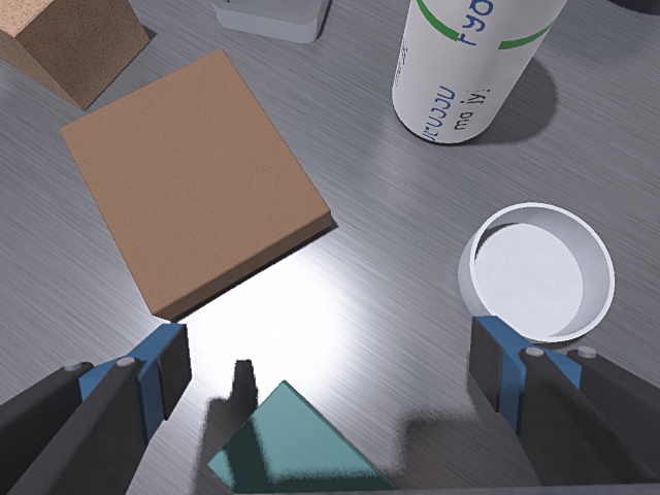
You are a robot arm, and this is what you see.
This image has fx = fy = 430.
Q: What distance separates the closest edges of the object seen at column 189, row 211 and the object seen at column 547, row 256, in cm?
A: 8 cm.
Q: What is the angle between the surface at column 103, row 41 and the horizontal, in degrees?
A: 90°.
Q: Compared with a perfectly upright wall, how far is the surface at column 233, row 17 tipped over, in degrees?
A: 1°.
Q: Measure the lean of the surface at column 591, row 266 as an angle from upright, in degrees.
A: 2°.
